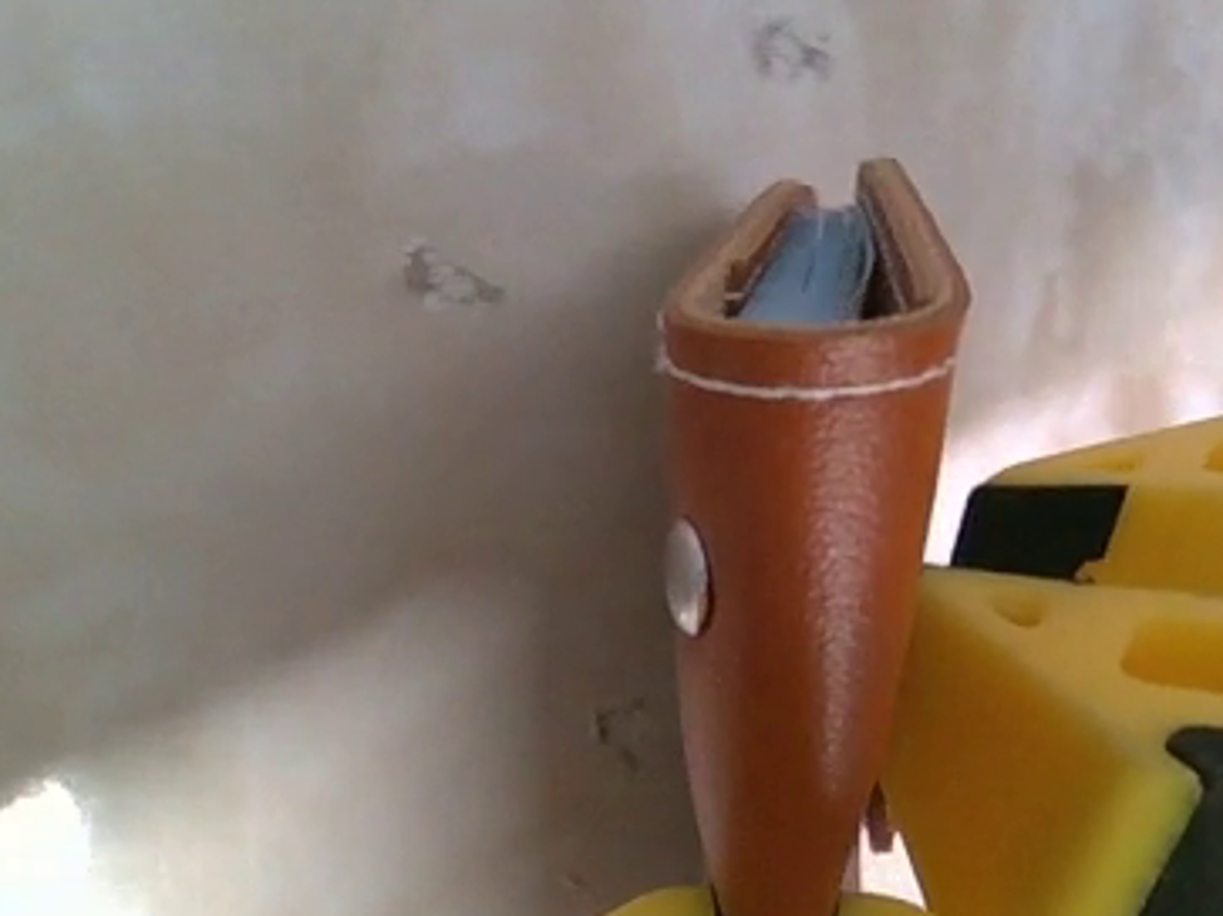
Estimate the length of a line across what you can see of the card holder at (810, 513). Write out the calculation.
Real size ≈ 1.4 cm
Opposite edges: (669, 608), (904, 649)
Size in pixels = √((904 − 669)² + (649 − 608)²) = 239 px
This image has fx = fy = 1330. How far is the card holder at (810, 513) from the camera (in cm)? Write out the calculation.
Depth = focal length × real size ÷ size in pixels = 1330 × 1.4 ÷ 239 = 7.8 cm
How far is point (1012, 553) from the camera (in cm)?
13.5
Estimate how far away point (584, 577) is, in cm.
14.0
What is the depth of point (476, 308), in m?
0.124
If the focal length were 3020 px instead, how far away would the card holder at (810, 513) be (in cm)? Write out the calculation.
Depth = focal length × real size ÷ size in pixels = 3020 × 1.4 ÷ 239 = 17.7 cm
